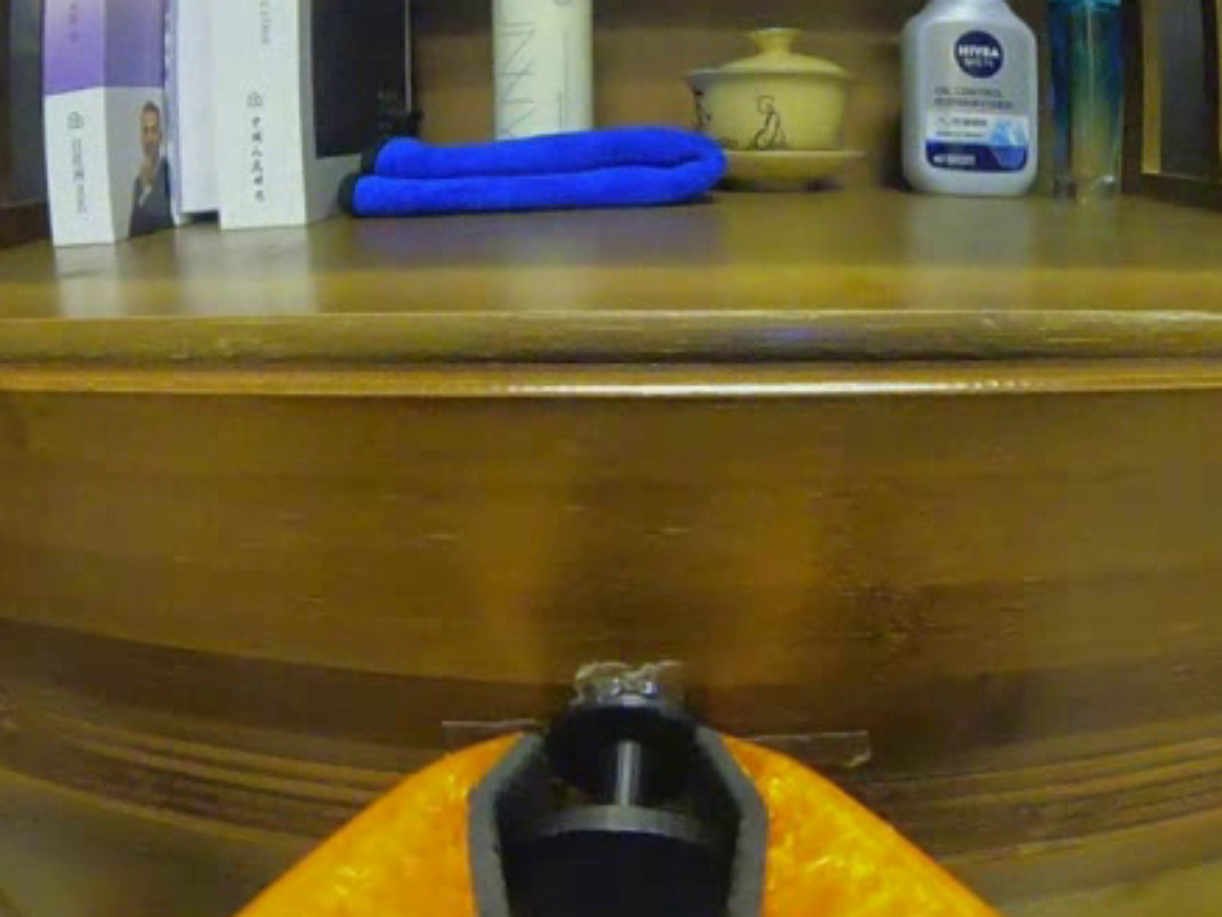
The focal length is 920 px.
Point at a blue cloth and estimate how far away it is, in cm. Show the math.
Location: (638, 163)
Edge pixels: (352, 179), (724, 163)
Apparent span = √((724 − 352)² + (179 − 163)²) = 372 px
Real span ≈ 13.4 cm
Distance from the camera = focal length × real span ÷ apparent span = 920 × 13.4 ÷ 372 = 33.1 cm
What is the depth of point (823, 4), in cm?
43.9
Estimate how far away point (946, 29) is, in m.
0.358
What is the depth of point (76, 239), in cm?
28.1
